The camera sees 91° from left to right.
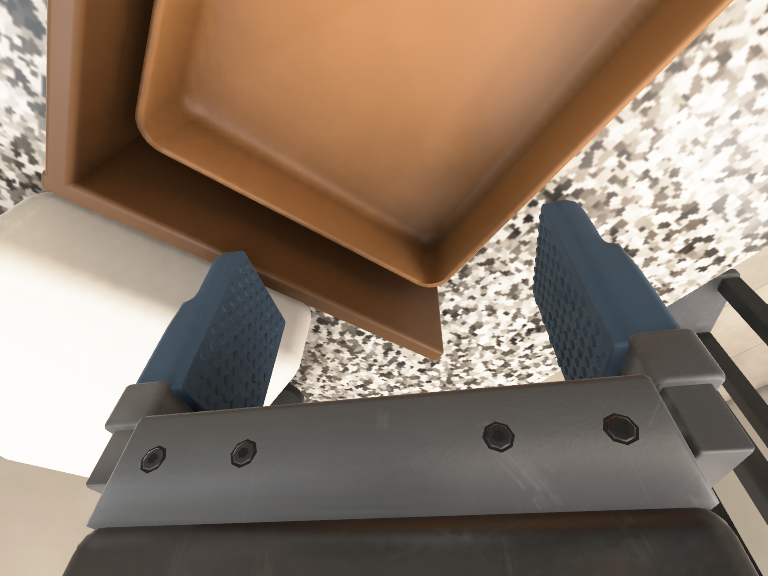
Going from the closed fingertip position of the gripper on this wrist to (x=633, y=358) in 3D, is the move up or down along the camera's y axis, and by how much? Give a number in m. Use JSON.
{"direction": "down", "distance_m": 0.019}

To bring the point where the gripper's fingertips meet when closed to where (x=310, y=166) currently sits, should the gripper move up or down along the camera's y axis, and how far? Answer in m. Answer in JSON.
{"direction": "up", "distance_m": 0.047}

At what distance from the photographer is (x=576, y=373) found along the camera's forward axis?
0.324 feet

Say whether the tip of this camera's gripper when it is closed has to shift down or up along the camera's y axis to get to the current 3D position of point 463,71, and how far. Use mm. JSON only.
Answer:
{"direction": "up", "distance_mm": 73}

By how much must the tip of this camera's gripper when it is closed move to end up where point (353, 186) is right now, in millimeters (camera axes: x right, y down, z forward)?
(-17, -40, 39)

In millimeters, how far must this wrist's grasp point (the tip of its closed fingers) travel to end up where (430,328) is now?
55

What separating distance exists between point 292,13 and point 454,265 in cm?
10.9

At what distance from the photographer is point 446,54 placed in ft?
0.440

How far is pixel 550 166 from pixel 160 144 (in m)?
0.136

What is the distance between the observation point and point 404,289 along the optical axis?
0.185 metres

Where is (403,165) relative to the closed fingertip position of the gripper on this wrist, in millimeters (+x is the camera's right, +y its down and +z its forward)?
(5, -47, 31)

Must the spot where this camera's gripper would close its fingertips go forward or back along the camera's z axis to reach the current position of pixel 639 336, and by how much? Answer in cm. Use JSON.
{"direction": "back", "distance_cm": 5.9}

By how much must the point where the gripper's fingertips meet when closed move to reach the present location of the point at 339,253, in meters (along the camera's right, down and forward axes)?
(-0.024, -0.010, 0.043)

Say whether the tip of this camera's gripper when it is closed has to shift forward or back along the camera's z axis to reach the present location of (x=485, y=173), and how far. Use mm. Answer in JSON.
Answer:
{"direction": "forward", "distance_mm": 32}

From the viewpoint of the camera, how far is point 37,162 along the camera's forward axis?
0.178 m

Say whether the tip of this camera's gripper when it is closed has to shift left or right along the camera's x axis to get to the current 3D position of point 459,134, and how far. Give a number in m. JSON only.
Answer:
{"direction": "right", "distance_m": 0.027}

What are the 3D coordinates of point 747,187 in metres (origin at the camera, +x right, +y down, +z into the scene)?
(0.166, -0.046, 0.172)

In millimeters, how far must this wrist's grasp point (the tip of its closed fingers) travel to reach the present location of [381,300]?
40

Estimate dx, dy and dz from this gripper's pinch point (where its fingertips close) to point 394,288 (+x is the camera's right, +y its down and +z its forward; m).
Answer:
(0.002, 0.006, 0.050)

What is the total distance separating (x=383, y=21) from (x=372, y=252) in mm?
82
